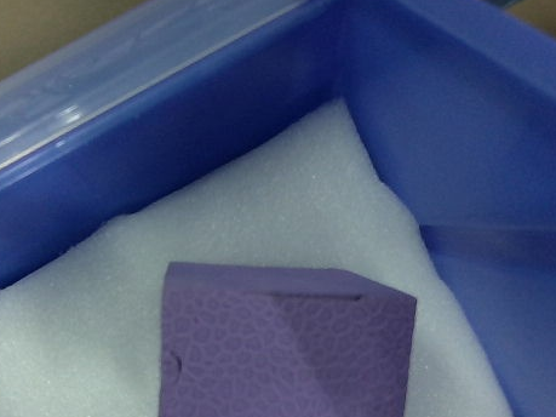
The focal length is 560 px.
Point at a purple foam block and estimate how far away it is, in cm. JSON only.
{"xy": [276, 398], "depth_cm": 12.8}
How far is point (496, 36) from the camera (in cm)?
11.3
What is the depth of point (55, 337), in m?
0.182
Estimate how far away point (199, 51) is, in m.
0.147
